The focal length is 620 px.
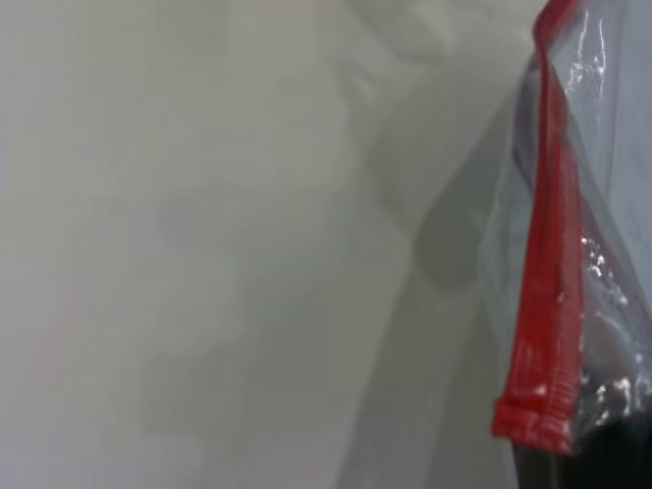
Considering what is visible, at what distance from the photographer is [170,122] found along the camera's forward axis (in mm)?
330

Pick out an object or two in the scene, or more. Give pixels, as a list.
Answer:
- red zipper (546, 306)

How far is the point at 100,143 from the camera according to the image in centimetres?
31.8

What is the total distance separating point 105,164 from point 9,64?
0.08m

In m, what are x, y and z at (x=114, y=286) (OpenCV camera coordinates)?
(-0.096, 0.015, 0.276)

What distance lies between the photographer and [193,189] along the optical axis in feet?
1.01

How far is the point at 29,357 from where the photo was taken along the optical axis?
25.4 centimetres

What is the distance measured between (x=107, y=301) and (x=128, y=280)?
1.3 centimetres

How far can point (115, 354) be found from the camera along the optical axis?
0.846ft

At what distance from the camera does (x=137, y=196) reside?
30.3 cm

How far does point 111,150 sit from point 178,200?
4.6cm

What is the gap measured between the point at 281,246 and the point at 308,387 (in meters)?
0.07

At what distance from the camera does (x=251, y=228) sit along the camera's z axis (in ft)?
0.98

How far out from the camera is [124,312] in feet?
0.88

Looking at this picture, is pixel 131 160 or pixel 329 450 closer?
pixel 329 450

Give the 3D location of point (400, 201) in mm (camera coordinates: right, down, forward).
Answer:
(34, -25, 312)

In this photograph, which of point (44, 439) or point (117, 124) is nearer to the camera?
point (44, 439)
